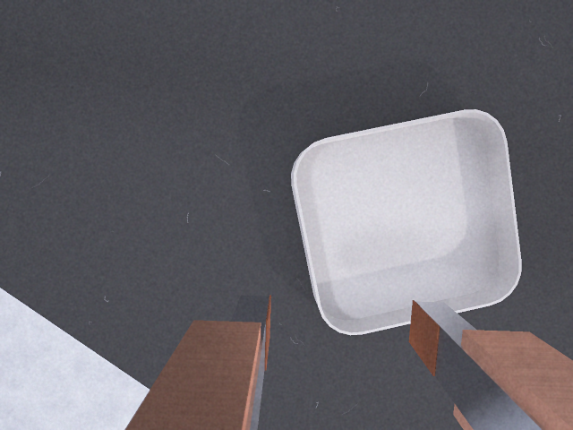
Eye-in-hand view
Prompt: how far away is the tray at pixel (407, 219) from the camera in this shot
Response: 0.270 metres

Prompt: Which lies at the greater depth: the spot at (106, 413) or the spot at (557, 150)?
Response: the spot at (106, 413)

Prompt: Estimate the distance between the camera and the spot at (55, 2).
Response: 0.239 metres

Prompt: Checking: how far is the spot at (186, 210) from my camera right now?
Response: 0.261 metres

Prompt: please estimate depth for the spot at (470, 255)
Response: 0.276 metres

